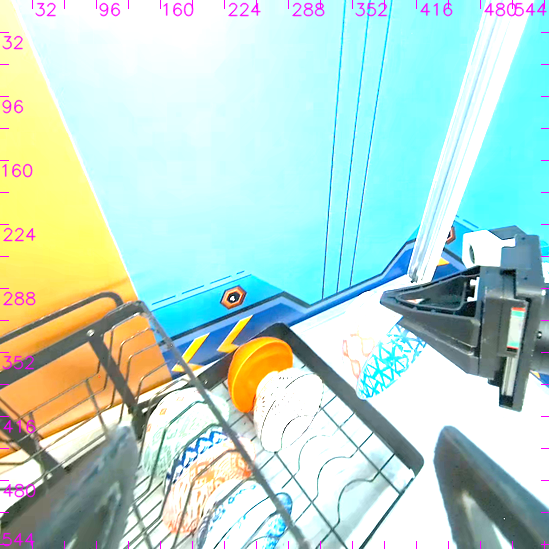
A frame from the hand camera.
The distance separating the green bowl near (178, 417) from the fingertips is 32.6 cm.
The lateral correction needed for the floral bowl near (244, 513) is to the left.
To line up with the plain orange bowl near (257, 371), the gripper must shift left.
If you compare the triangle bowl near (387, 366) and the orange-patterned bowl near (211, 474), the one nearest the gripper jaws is the triangle bowl.
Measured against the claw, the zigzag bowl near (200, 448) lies left.
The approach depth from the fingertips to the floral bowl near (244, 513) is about 10.3 cm.
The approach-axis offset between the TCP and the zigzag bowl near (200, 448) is 16.2 cm.
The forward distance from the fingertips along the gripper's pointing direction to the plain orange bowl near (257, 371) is 28.7 cm.
